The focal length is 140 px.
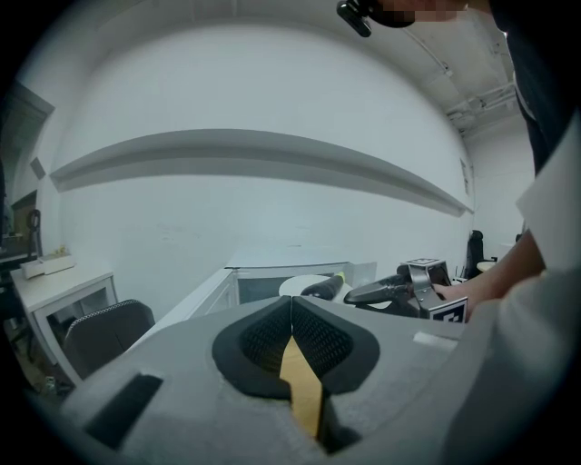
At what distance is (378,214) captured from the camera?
0.839 metres

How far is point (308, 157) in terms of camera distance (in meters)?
0.716

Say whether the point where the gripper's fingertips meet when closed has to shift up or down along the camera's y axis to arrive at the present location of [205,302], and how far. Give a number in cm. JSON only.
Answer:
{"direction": "down", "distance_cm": 5.6}

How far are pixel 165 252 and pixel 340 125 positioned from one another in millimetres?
1113

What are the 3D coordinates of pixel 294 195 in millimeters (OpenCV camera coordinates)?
(16, -188, 706)

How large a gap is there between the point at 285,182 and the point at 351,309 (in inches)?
27.19

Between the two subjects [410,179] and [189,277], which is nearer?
[189,277]

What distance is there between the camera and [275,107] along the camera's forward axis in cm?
49.5

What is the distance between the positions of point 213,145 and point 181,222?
0.423m

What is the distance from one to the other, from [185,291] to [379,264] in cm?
121.5

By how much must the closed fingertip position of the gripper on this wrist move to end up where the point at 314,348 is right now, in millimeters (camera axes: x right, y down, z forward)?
(8, 26, -34)

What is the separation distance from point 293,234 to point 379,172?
74.4cm

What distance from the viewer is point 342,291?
0.244m

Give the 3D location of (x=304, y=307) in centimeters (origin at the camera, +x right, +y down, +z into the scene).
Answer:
(0.9, 5.2, 8.7)

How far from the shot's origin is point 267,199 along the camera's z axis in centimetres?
67.5

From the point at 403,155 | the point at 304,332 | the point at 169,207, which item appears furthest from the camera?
the point at 403,155

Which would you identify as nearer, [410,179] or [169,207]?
[169,207]

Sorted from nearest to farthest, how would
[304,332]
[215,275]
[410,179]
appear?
1. [304,332]
2. [215,275]
3. [410,179]

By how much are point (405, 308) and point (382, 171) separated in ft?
3.097

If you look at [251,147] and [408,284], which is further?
[251,147]

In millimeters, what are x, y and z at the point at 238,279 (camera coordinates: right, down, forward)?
(-136, 122, 327)

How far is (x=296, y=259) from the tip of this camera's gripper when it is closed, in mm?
311

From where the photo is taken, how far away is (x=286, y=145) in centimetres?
61.6

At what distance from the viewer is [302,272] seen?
37.0 cm

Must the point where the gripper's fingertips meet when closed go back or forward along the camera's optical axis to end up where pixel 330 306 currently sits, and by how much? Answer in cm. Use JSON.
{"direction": "back", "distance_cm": 2.3}

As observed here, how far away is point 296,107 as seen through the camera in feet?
1.688

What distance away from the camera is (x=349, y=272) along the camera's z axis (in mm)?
390
